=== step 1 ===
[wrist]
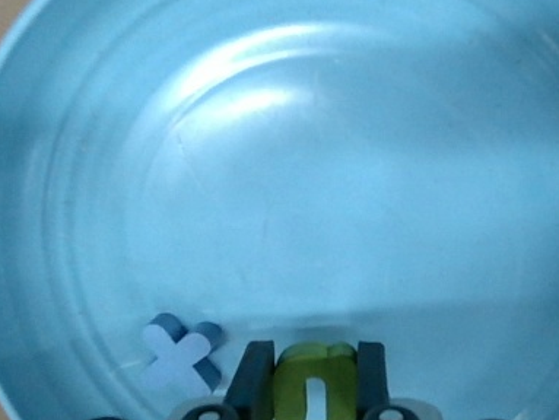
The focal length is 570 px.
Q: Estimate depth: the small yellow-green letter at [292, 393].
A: 15.2cm
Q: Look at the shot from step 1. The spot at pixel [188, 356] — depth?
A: 18.1cm
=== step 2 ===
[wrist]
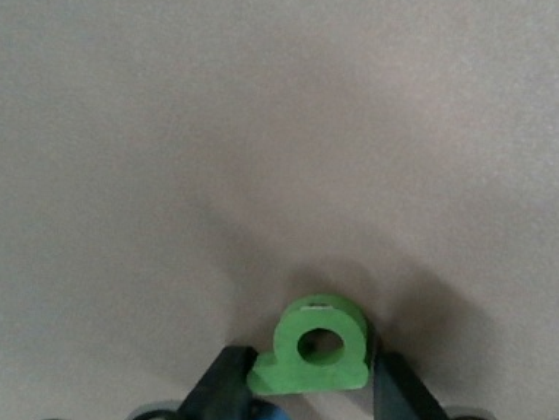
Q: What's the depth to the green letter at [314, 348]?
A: 15.1cm
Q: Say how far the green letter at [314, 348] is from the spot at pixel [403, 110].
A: 6.7cm
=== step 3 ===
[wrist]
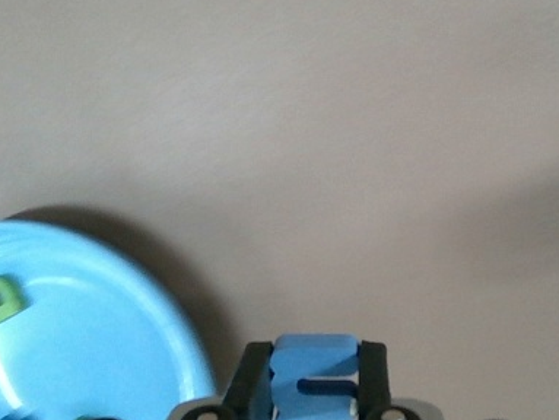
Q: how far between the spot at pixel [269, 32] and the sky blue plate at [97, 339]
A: 19.3cm
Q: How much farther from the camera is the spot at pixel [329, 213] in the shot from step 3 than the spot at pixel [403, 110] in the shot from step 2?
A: 14.7cm
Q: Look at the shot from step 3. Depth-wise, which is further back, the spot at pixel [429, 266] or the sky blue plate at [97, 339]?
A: The sky blue plate at [97, 339]
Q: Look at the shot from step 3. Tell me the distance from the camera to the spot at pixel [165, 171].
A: 29.6cm
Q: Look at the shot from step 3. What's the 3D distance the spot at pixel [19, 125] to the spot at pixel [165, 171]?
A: 8.4cm
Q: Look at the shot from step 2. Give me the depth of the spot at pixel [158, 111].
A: 14.2cm
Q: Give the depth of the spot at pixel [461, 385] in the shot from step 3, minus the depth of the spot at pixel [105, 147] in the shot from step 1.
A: 10.9cm
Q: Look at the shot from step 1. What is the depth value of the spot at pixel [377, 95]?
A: 15.4cm
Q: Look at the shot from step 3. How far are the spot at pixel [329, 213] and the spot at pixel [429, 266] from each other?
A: 5.5cm
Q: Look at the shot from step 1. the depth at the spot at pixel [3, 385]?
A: 17.8cm
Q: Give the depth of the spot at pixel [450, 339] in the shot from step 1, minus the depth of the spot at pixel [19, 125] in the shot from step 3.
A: -14.6cm
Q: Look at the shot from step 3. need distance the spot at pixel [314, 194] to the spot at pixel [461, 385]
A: 12.2cm
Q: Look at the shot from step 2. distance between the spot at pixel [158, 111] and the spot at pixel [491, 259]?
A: 9.0cm
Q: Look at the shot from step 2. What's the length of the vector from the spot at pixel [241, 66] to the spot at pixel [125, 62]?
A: 2.9cm
